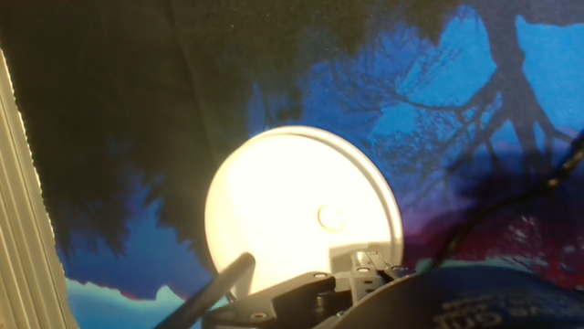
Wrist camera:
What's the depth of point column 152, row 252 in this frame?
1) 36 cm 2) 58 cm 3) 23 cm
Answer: 1) 36 cm
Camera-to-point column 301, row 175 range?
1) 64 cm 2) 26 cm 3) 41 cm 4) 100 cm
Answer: 2) 26 cm
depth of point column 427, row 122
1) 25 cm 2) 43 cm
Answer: 1) 25 cm
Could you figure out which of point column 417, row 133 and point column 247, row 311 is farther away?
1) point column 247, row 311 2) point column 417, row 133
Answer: 2) point column 417, row 133
